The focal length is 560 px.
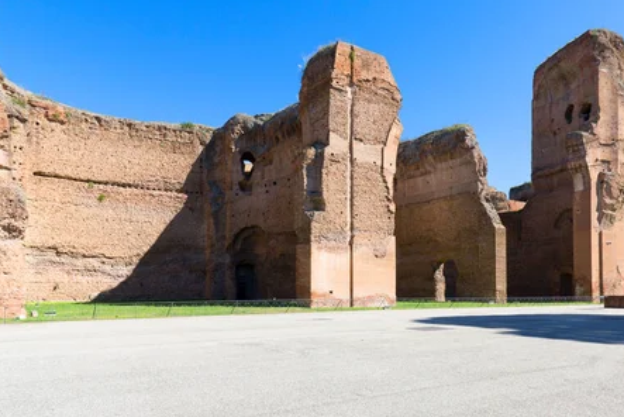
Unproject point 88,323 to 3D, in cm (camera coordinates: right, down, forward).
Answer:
(-423, 216, 1065)

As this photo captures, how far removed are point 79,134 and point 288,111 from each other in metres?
8.12

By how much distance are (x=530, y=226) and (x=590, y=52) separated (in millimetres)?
7741

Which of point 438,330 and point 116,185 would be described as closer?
point 438,330

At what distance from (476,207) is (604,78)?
796 centimetres

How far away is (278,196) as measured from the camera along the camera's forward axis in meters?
22.1

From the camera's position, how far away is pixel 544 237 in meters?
24.6

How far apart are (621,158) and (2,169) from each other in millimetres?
22352

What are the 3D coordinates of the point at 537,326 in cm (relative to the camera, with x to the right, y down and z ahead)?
(389, 203, 990)

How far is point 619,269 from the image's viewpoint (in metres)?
22.4

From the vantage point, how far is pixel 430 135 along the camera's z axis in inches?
934

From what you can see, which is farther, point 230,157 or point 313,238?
point 230,157

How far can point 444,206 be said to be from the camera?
2293cm

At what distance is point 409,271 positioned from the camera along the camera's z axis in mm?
24265

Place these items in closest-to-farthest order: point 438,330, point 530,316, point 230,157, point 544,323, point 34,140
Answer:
point 438,330, point 544,323, point 530,316, point 34,140, point 230,157

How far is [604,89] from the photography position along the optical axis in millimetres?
22968

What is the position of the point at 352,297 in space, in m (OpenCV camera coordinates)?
(1.24, 2.71, 17.25)

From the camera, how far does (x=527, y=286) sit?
25.2m

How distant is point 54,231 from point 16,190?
28.5ft

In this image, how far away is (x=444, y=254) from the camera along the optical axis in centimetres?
2280

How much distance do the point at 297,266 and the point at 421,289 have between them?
8423mm

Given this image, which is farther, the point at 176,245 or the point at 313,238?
the point at 176,245

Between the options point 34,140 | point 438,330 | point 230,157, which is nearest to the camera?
point 438,330
